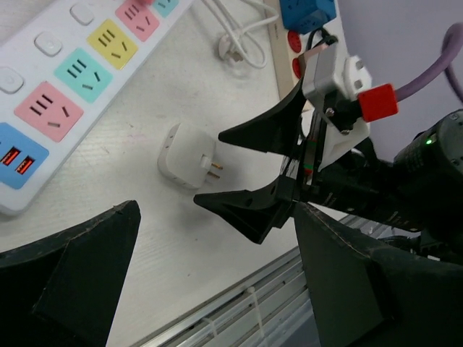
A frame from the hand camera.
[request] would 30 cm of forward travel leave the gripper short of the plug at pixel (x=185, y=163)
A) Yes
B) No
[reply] B
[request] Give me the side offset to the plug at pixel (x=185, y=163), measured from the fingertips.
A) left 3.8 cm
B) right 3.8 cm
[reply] A
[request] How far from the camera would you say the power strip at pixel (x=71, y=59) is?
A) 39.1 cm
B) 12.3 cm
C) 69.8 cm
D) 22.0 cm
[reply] D
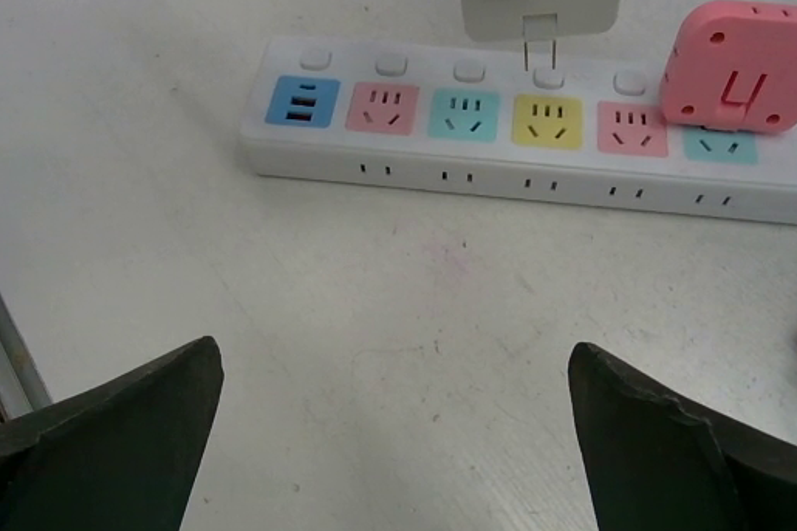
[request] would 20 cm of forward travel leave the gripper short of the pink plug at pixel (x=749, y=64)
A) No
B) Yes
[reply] A
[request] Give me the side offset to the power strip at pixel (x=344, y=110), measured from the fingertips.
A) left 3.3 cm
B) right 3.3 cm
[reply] A
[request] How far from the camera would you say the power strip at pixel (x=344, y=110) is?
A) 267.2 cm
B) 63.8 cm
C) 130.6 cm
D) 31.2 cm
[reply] D
